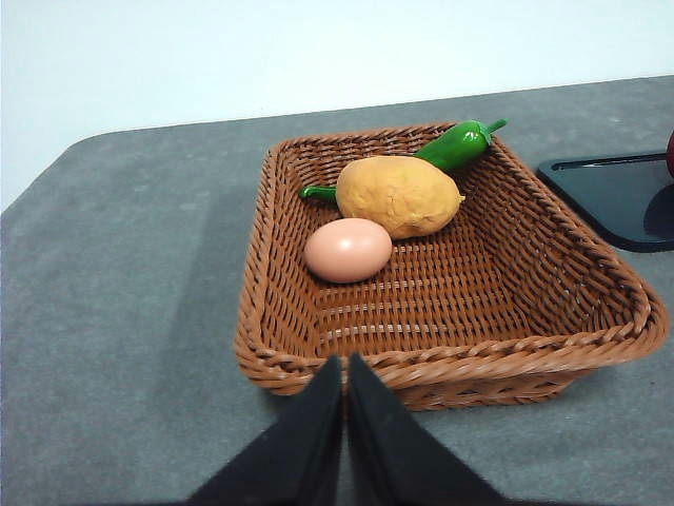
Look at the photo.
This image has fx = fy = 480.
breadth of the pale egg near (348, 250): 5.8 centimeters
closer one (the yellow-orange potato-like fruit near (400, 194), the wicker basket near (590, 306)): The wicker basket
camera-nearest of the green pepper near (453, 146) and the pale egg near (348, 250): The pale egg
